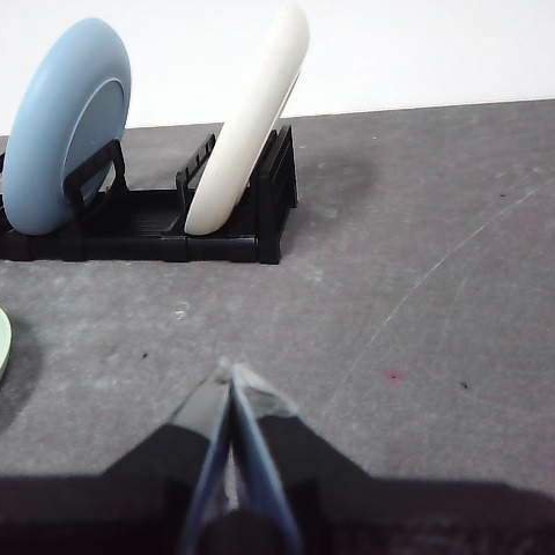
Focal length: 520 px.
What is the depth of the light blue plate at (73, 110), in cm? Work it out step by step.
True size ≈ 18.2 cm
Edges: (18, 231), (113, 30)
Size in the image = sqrt((113 - 18)^2 + (231 - 30)^2) = 222 px
Depth = focal length * true size / size in the image = 520 * 18.2 / 222 = 42.6 cm
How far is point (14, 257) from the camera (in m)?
0.488
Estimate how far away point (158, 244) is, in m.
0.446
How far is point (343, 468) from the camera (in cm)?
8.2
